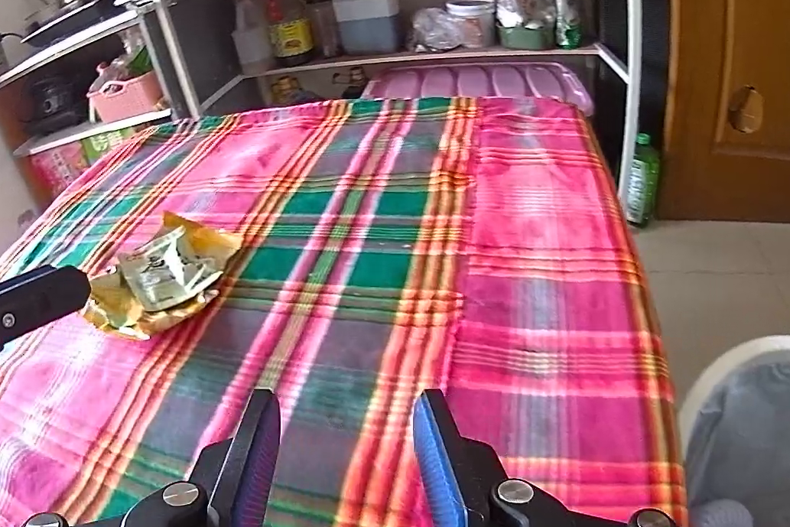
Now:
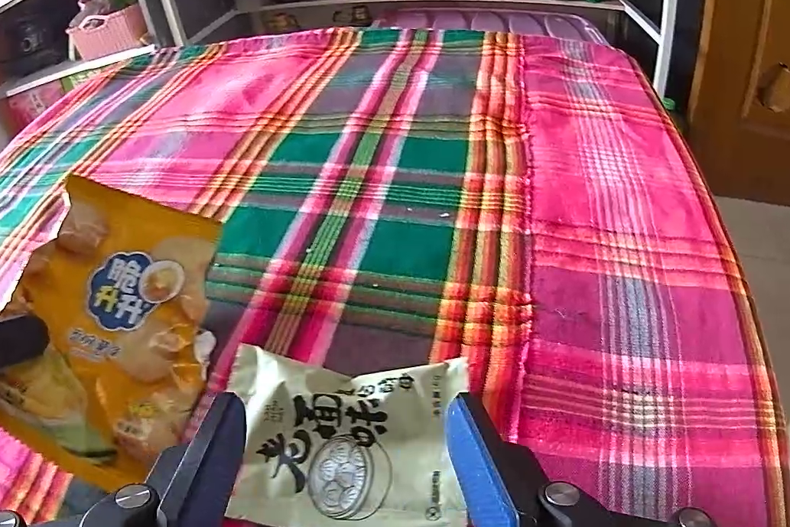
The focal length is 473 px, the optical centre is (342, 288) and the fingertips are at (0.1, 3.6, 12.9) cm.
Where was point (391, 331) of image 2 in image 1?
[365, 321]
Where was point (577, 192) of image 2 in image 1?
[505, 222]
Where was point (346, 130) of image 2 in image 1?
[338, 188]
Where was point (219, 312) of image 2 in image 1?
[250, 317]
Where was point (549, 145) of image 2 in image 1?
[489, 190]
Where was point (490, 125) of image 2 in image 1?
[446, 178]
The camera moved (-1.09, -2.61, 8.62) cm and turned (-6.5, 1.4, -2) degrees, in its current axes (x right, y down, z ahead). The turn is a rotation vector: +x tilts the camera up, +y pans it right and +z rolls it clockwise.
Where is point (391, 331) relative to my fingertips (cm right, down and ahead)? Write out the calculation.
Same point in image 1: (365, 321)
Lens distortion: small
Corrected for the turn = (365, 321) rotated by (6.5, -1.4, 2) degrees = (353, 268)
Shift in y = 268 - 331 = -63 px
Pixels from centre = 268 - 288 = -20 px
Depth = (focal length × move down - pixels from centre × move ahead) / shift = (473 × (-2.61) - (-20) × 8.62) / (-63) = (-1234.53 - (-172.4)) / (-63) = -1062.13 / (-63) = 16.9 cm
Right of the camera = (x - centre x) × depth / focal length = (391 - 342) × 16.9 / 473 = 1.8 cm
Down from the camera = (y - centre y) × depth / focal length = (331 - 288) × 16.9 / 473 = 1.5 cm
From the fingertips = (right, down, depth) - fingertips = (1.8, 1.5, 16.9) - (0.1, 3.6, 12.9) = (1.7, -2.1, 4.0) cm
Between the fingers? no
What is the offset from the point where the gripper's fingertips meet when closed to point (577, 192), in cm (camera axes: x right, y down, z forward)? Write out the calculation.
Same point in image 1: (505, 222)
Lens distortion: too large to triangulate
Depth ≈ 20.3 cm
Right of the camera ≈ 11.3 cm
Down from the camera ≈ -4.6 cm
From the fingertips = (right, down, depth) - fingertips = (11.3, -4.6, 20.3) - (0.1, 3.6, 12.9) = (11.2, -8.2, 7.4) cm
Between the fingers? no
